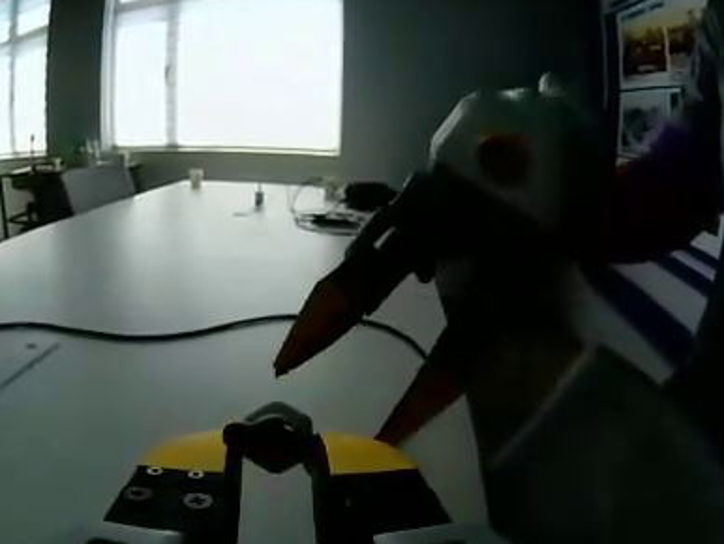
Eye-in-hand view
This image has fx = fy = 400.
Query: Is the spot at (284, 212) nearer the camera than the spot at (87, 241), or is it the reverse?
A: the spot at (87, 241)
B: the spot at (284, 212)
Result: A
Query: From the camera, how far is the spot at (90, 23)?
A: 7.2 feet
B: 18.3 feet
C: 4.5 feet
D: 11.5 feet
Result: A
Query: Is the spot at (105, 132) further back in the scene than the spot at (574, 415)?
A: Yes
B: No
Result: A
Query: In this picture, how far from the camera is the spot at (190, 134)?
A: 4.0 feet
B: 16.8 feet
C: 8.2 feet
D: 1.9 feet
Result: C
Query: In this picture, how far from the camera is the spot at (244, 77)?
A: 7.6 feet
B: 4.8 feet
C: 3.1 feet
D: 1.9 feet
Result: A
